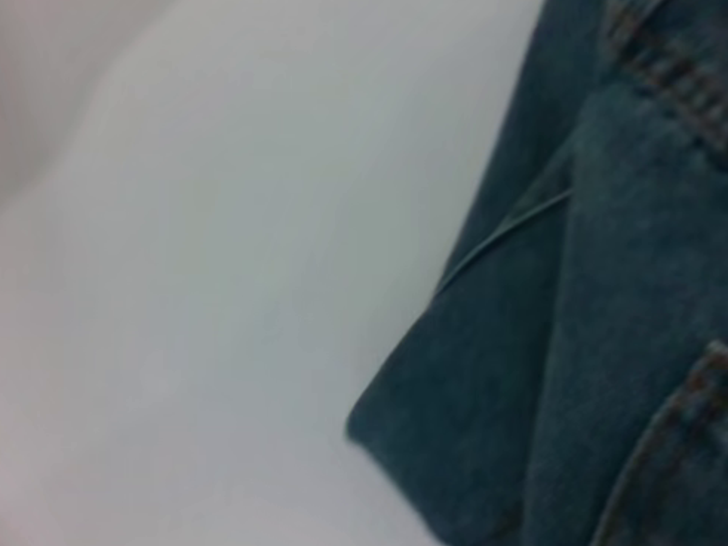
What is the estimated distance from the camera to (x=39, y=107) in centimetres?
34.6

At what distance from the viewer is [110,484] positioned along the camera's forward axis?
0.915 feet

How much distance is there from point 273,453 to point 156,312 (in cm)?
6.5

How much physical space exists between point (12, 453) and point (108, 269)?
67 mm

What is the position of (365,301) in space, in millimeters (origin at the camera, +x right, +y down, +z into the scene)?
(0, 9, 268)

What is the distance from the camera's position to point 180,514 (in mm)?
267

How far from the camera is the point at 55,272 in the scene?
31.4cm

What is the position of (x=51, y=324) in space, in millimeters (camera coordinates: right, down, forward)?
(-106, 17, 307)

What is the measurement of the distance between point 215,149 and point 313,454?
0.115 metres

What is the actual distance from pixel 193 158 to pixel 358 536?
0.140 meters

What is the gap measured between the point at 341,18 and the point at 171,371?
0.434ft

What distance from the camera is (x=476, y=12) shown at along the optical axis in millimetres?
288

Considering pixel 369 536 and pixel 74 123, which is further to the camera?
pixel 74 123

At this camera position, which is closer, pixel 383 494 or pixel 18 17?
pixel 383 494

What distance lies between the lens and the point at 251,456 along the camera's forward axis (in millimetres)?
265

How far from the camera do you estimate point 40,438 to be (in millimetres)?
293

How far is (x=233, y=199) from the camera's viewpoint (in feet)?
0.991

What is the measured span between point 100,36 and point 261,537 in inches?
8.05

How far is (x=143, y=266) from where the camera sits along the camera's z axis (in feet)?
0.990

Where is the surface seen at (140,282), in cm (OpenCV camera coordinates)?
(-7.5, 0.3, 30.0)
